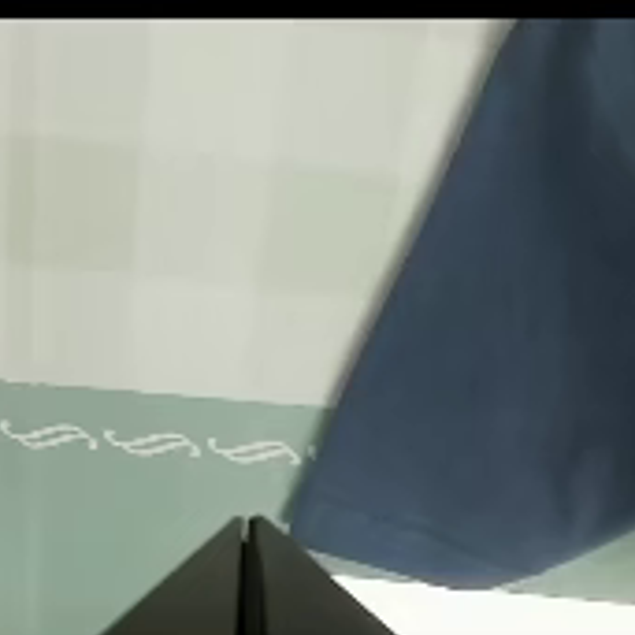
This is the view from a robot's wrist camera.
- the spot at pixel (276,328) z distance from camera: 12 inches
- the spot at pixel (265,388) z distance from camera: 12 inches
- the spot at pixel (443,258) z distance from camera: 12 inches
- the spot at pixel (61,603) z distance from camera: 13 inches
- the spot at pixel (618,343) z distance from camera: 13 inches
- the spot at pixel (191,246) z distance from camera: 11 inches
